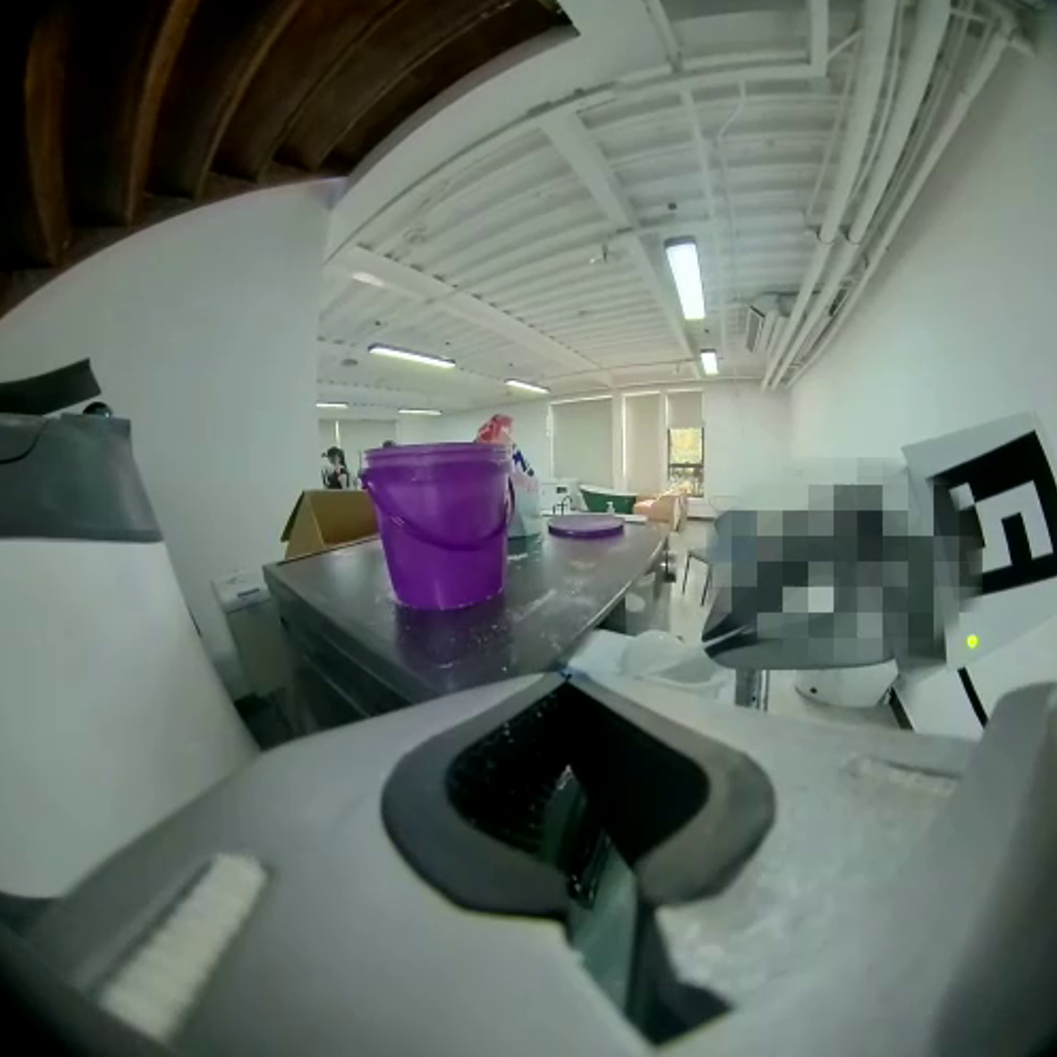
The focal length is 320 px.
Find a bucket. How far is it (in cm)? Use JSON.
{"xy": [441, 498], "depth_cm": 28.5}
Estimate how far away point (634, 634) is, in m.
0.36
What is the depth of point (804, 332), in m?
2.37
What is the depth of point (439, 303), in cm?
237.3
